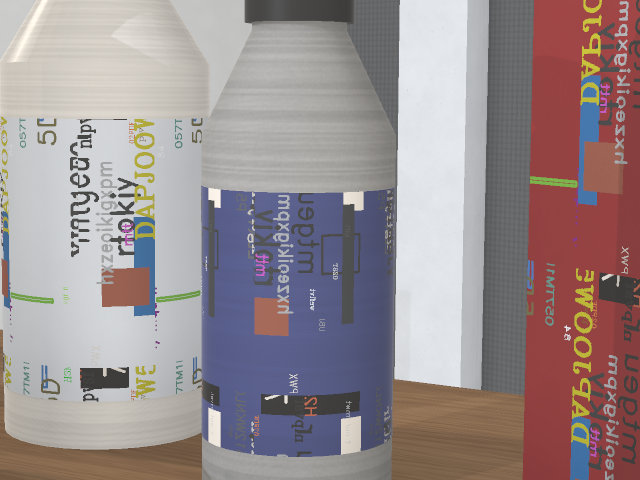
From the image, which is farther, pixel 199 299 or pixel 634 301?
pixel 199 299

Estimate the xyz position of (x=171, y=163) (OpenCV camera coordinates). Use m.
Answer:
(-0.046, -0.024, 0.436)

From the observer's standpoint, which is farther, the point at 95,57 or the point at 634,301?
the point at 95,57

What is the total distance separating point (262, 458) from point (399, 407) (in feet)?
0.42

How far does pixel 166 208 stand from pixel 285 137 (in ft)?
0.28

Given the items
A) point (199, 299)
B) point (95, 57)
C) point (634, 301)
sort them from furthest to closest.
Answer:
point (199, 299) → point (95, 57) → point (634, 301)

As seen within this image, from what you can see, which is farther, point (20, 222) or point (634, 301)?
point (20, 222)

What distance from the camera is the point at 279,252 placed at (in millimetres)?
366

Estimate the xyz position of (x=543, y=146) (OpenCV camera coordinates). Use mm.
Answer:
(59, -25, 373)

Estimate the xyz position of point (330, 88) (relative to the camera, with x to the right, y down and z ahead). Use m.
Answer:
(0.003, -0.040, 0.369)

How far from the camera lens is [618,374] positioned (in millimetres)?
353

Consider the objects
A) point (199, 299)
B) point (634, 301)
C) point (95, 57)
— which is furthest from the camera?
point (199, 299)

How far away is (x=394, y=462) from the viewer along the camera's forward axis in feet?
1.39

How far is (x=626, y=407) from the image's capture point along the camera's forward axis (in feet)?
1.15

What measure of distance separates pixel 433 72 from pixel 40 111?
104.78 inches

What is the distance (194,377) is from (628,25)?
0.605 feet

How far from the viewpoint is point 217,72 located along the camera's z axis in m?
3.32

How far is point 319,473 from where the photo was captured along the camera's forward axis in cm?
37.3

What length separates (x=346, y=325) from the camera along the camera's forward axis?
37.1 cm

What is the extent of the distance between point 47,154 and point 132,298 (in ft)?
0.17

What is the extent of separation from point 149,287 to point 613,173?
0.15 meters

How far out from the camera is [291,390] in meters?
0.37

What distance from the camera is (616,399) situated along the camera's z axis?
0.35 metres
